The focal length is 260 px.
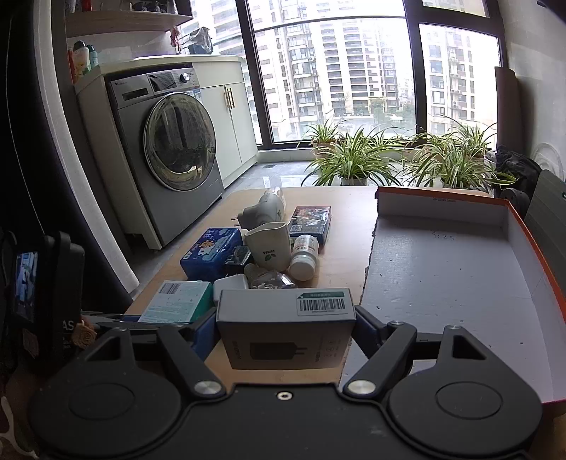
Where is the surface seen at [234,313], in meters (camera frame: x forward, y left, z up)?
(0.112, 0.022, -0.028)

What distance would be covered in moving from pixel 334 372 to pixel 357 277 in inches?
5.09

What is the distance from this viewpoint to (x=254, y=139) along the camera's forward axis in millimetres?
1957

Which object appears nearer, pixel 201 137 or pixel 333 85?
pixel 201 137

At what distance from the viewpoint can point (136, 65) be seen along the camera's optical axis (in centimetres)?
79.9

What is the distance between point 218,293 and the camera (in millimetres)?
284

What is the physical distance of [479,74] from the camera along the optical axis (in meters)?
1.165

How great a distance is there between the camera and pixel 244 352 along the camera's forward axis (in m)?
0.122

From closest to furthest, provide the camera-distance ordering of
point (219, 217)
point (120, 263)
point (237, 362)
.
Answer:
point (237, 362), point (219, 217), point (120, 263)

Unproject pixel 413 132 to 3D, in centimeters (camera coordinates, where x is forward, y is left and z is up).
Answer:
(165.3, -94.9, 85.7)

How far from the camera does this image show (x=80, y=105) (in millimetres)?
760

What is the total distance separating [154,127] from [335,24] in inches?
57.18

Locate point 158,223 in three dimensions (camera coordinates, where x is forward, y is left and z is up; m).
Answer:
(1.102, 0.575, 0.112)

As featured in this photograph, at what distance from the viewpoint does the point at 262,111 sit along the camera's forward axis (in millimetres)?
1883

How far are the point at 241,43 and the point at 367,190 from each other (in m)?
1.902

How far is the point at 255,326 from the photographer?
0.110 m

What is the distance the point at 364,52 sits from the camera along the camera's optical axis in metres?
1.413

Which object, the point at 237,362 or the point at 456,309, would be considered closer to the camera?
the point at 237,362

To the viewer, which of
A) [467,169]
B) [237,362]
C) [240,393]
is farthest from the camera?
[467,169]

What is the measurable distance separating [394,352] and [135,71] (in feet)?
4.211

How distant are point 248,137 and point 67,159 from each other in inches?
56.92

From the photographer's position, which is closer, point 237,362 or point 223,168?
point 237,362

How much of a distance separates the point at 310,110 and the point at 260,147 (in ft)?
1.686
